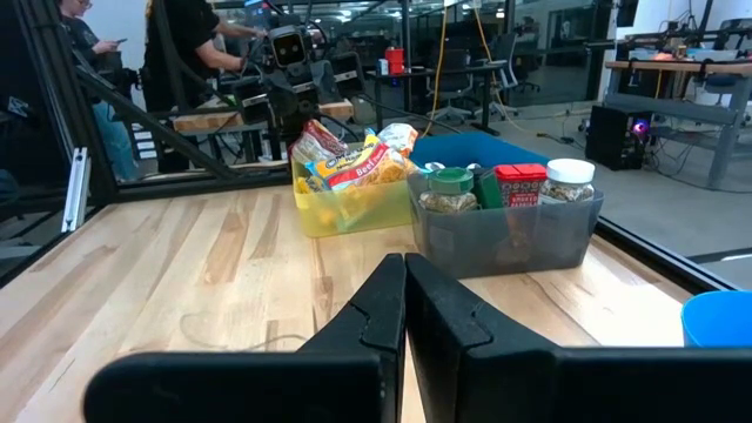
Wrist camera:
<question>I'm wondering whether the green-lidded jar is less wide than 100 mm. (yes/no)</question>
<answer>Yes.</answer>
<question>What's the distance between the blue bin seen at (x=717, y=313) and the green-lidded jar seen at (x=448, y=197)? Report lengths in mm. Digits only.</question>
<answer>229</answer>
